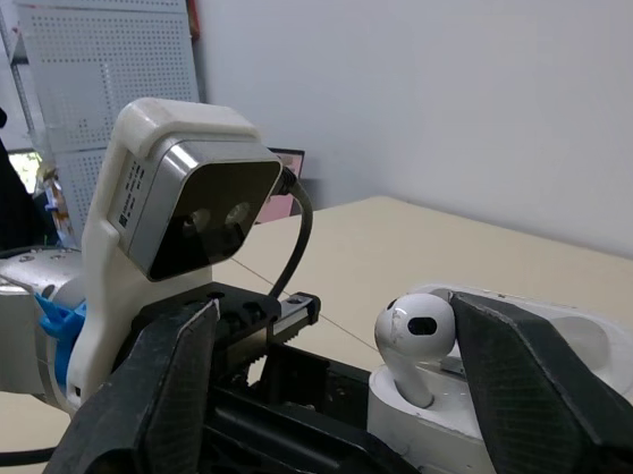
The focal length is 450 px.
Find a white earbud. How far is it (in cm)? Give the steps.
Position in the image: (416, 327)
Edge pixels: (396, 382), (429, 294)
Span in pixels = √((429 - 396)² + (382 - 294)²) = 94 px
Physical span ≈ 2.2 cm
Depth = focal length × physical span / span in pixels = 450 × 2.2 / 94 = 10.5 cm
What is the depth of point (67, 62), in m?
1.062
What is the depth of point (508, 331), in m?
0.076
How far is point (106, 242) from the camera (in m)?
0.114
